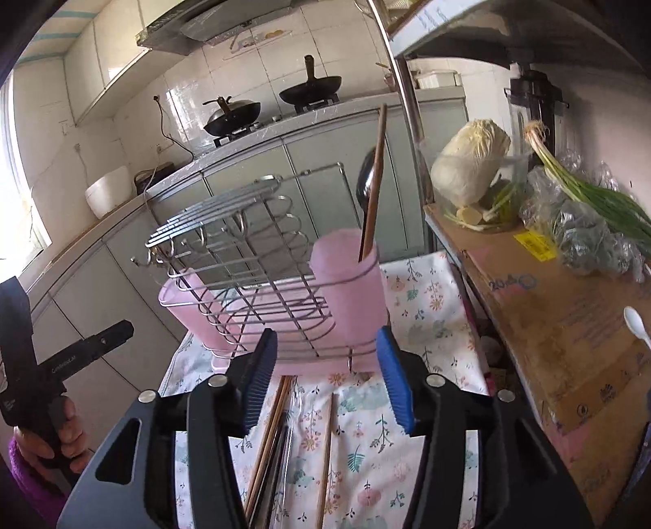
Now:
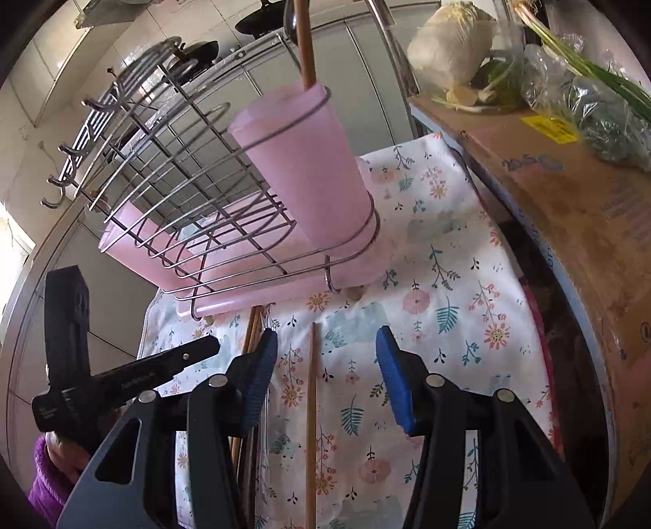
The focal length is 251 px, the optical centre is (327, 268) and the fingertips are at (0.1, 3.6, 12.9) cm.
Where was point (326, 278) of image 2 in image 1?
[348, 363]
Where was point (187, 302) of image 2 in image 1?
[224, 359]
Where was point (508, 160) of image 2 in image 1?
[494, 280]
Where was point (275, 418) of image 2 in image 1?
[294, 458]
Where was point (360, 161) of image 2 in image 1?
[381, 272]
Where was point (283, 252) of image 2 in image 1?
[317, 337]
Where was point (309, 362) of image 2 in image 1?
[327, 420]
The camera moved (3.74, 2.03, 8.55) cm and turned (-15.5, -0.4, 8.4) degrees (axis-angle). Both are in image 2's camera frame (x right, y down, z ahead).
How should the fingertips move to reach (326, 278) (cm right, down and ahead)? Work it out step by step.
Same point in image 1: (348, 363)
Lens distortion: too large to triangulate
Depth by eye ≈ 20.1 cm
Right of the camera = (x − centre x) × depth / focal length = (326 − 327) × 20.1 / 251 = -0.1 cm
Down from the camera = (y − centre y) × depth / focal length = (278 − 268) × 20.1 / 251 = 0.8 cm
From the fingertips = (right, down, depth) − fingertips = (-0.1, 0.8, 20.1) − (0.1, 3.6, 12.9) = (-0.2, -2.8, 7.2) cm
If I closed now, would that point be between the fingertips? no
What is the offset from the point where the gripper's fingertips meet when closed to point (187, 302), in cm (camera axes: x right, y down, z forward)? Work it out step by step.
Same point in image 1: (224, 359)
Lens distortion: too large to triangulate
Depth by eye ≈ 26.7 cm
Right of the camera ≈ -16.9 cm
Down from the camera ≈ 4.1 cm
From the fingertips = (right, down, depth) − fingertips = (-16.9, 4.1, 26.7) − (0.1, 3.6, 12.9) = (-17.0, 0.5, 13.8) cm
If I closed now, would that point be between the fingertips? no
